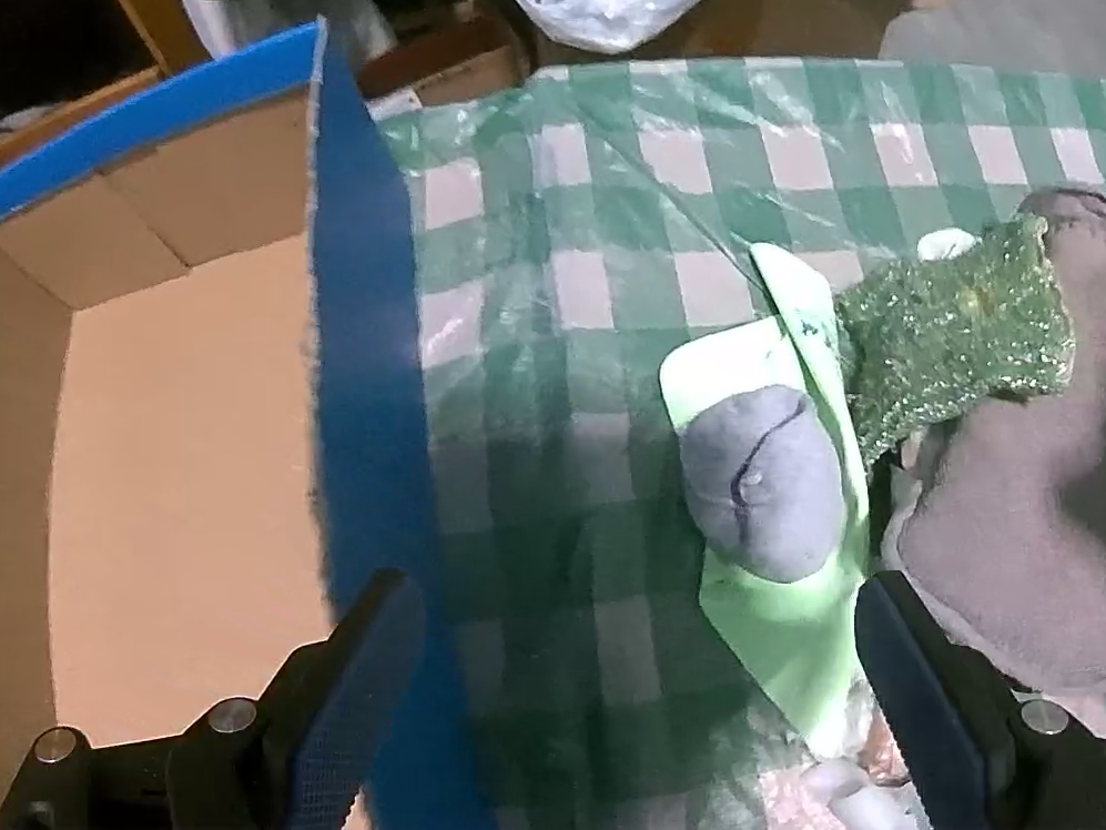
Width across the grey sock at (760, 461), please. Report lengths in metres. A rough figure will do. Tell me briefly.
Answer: Probably around 0.05 meters.
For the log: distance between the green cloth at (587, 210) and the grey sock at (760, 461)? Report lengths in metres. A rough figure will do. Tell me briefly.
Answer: approx 0.14 meters
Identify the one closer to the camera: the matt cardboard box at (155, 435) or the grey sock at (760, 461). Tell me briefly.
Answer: Pretty sure it's the grey sock.
